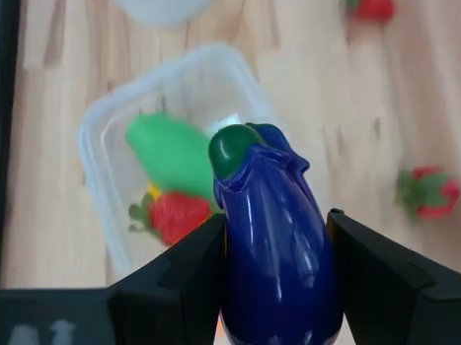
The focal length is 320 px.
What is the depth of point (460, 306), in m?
0.047
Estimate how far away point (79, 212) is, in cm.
25.7
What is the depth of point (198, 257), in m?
0.072
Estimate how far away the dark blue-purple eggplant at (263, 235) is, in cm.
8.8
